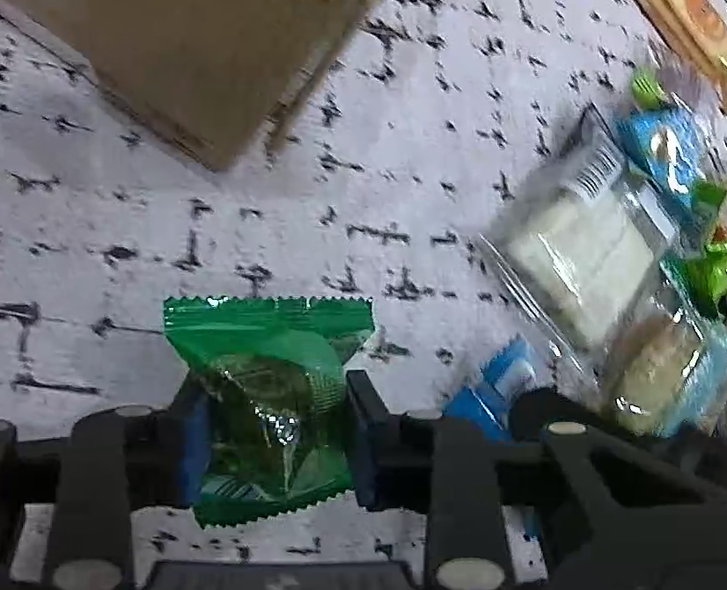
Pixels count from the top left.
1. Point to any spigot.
No spigot in view, so I can't say.
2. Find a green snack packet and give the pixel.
269,397
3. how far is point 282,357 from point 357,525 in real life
8.3 centimetres
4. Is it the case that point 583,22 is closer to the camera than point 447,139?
no
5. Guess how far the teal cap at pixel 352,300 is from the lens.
I don't see the teal cap anywhere in the frame.
